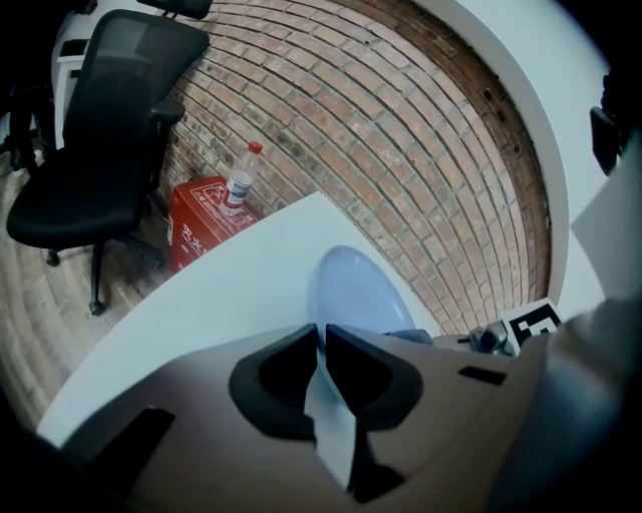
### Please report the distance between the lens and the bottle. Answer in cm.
32.9

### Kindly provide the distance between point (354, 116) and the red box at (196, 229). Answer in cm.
54.8

